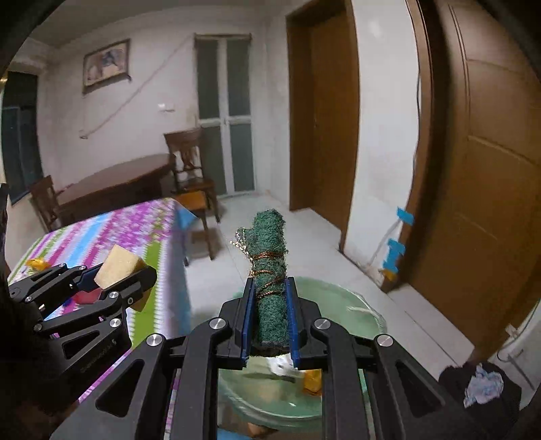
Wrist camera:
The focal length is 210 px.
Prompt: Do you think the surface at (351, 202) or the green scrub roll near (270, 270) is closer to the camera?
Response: The green scrub roll near (270, 270)

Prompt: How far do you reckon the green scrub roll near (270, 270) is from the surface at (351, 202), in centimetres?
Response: 133.9 centimetres

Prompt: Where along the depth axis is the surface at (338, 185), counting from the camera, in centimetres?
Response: 170.9 centimetres

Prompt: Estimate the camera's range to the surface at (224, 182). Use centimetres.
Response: 247.9 centimetres

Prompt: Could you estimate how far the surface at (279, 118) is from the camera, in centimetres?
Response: 193.9 centimetres

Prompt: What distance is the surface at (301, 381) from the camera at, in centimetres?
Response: 26.5 centimetres

